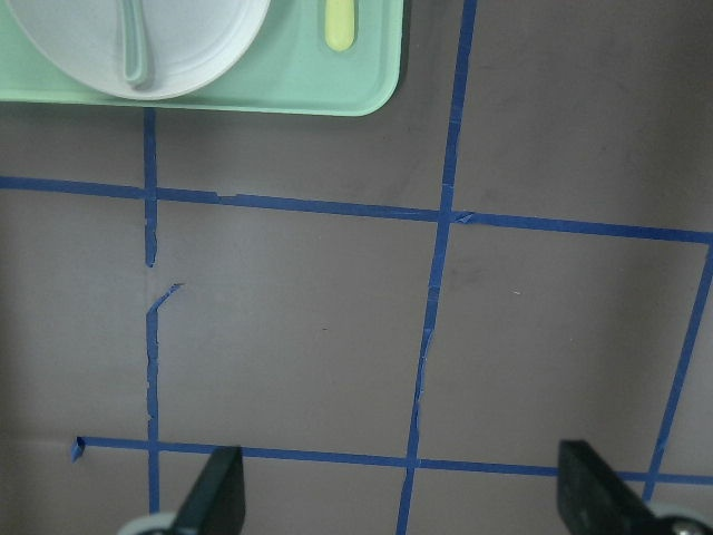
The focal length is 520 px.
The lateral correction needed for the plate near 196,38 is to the left.
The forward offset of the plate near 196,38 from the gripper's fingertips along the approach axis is 25.6 centimetres.
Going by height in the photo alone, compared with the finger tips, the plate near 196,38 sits higher.
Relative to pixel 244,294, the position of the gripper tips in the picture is lower.
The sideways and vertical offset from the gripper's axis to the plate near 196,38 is 13.8 centimetres to the left and 20.8 centimetres up.
